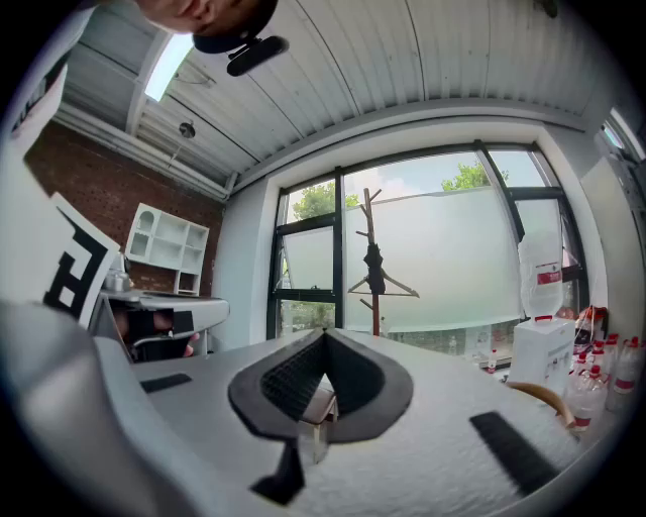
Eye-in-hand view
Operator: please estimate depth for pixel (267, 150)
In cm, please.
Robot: 178.4 centimetres
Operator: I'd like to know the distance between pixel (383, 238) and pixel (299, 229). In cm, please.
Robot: 97.9 centimetres
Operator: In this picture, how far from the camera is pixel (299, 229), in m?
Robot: 1.828 metres
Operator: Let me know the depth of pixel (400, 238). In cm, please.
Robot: 132.0 centimetres
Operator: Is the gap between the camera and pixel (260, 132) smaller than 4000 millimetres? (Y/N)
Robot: Y
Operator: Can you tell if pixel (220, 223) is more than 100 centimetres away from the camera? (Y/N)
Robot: Y
